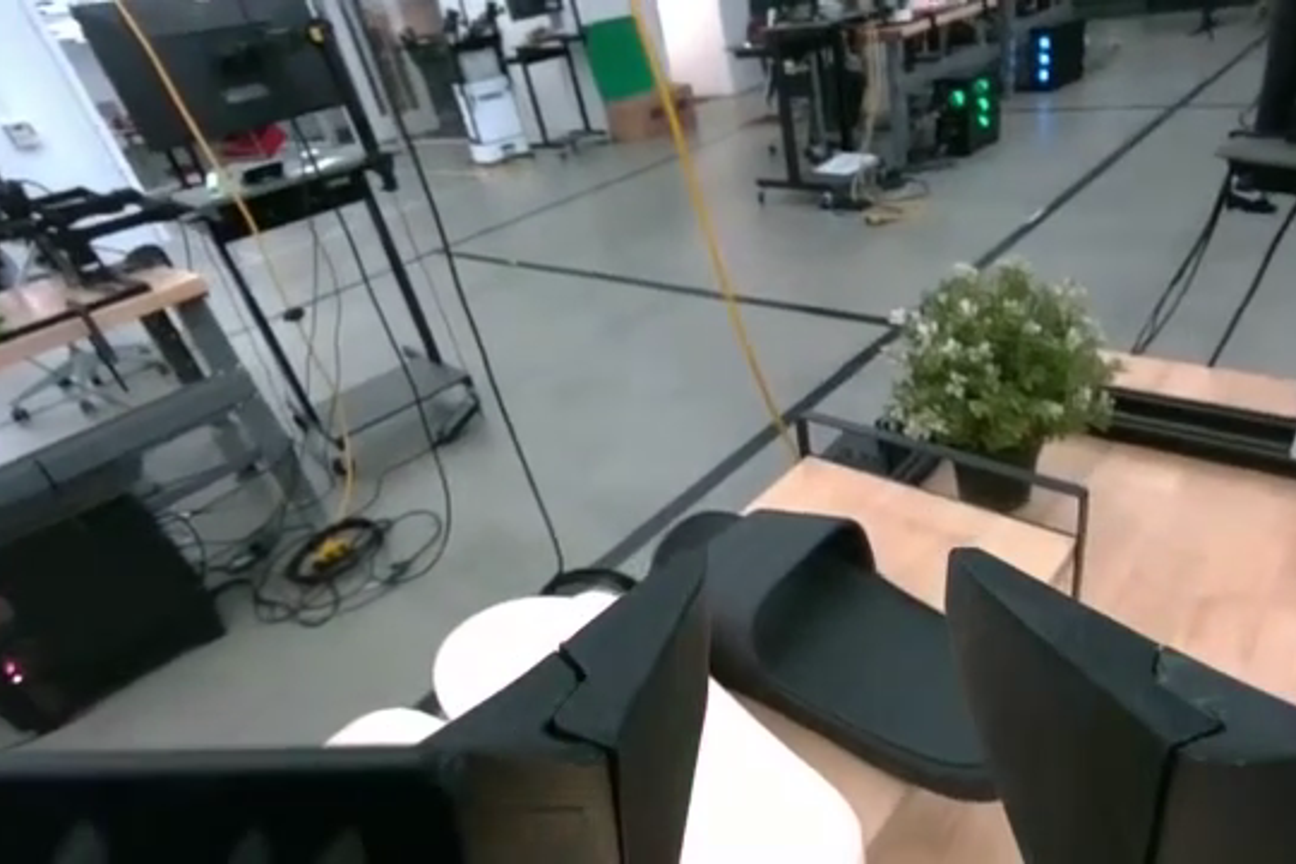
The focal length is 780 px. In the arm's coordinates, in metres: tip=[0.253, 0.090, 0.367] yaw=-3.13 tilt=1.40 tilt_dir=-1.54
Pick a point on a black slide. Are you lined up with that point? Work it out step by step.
Black slide: pixel (829, 646)
Spot straight below the gripper: below the image
Gap right in the image ≈ 0.000 m
Gap up in the image ≈ 0.188 m
Image right, in the arm's axes = (cos(yaw), sin(yaw)) = (cos(-3.13), sin(-3.13)) = (-1.000, -0.012)
Image up, in the arm's axes = (-sin(yaw), cos(yaw)) = (0.012, -1.000)
Move = gap right * image right + gap up * image up = 0.000 * (-1.000, -0.012) + 0.188 * (0.012, -1.000) = (0.002, -0.188) m
Goal = tip + move = (0.253, 0.090) + (0.002, -0.188) = (0.255, -0.098) m
Distance to move = sqrt(0.002^2 + (-0.188)^2) = 0.188 m
Lined up (within 0.02 m)? 0.188 >= 0.02, so no
